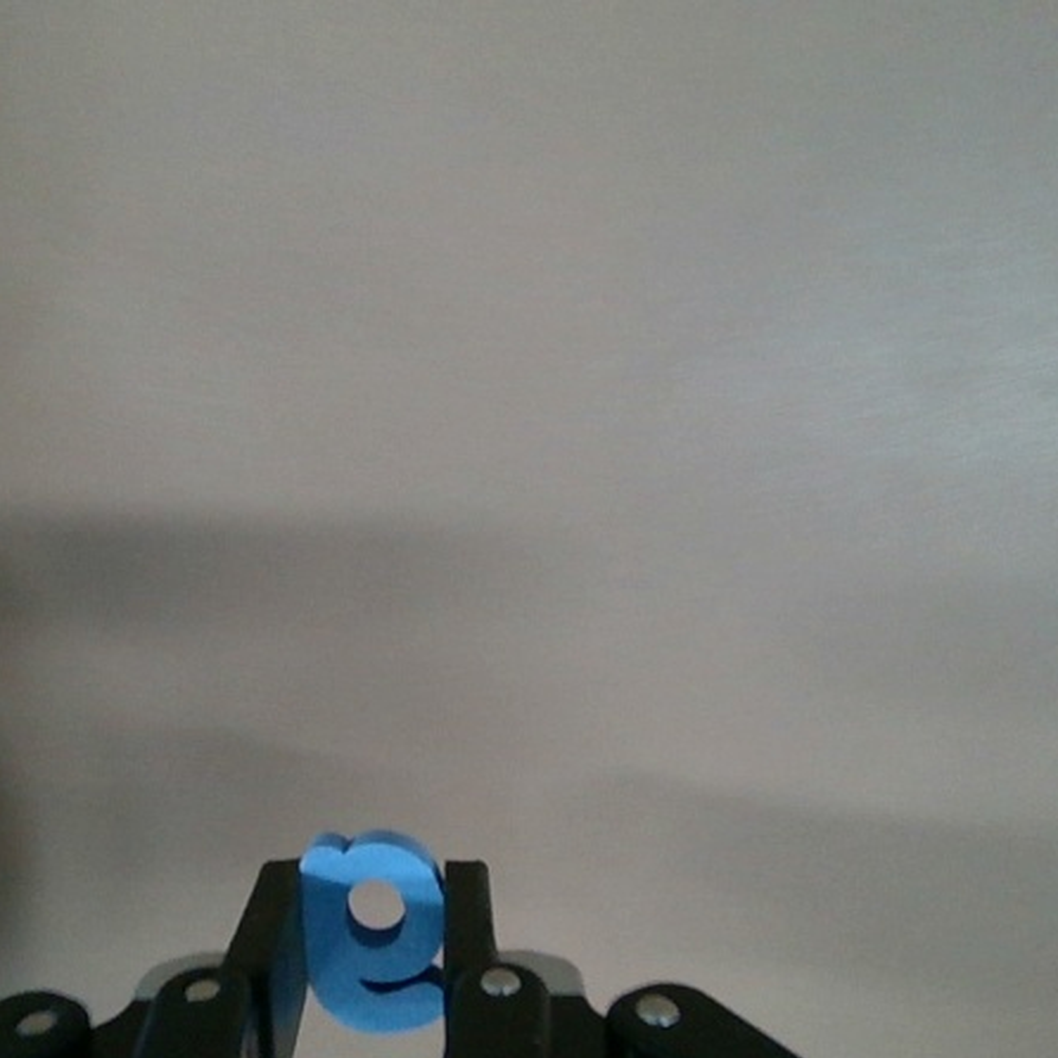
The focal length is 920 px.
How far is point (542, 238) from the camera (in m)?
0.230
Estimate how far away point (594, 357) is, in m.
0.231
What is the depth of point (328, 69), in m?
0.233
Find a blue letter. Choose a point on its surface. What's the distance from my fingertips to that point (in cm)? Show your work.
Where the fingertips would meet: at (374, 907), depth ≈ 16.4 cm
Blue letter: at (373, 931), depth ≈ 15.1 cm
Ahead = object depth - fingertip depth = 15.1 - 16.4 = -1.3 cm
Right of the fingertips ≈ 0.1 cm
Down from the fingertips ≈ -0.1 cm
Straight-line distance = sqrt(ahead^2 + right^2 + down^2) = sqrt((-1.3)^2 + 0.1^2 + (-0.1)^2) = 1.3 cm
